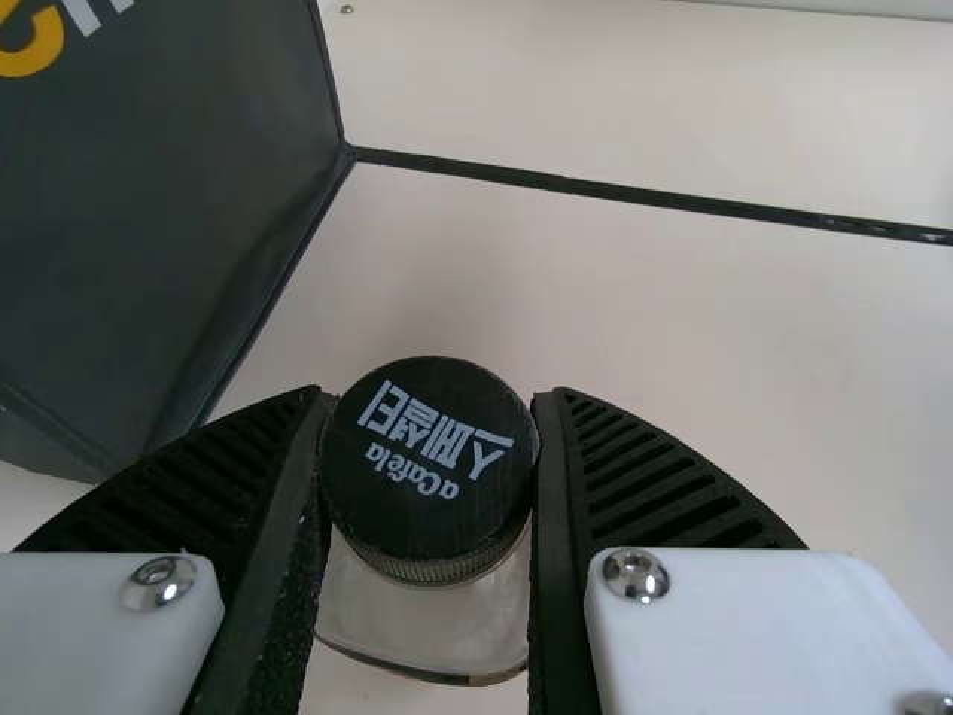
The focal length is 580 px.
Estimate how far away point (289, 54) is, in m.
0.335
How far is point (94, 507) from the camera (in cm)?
8.3
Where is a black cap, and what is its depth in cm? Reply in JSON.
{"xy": [428, 450], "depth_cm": 10.3}
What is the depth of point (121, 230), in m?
0.243
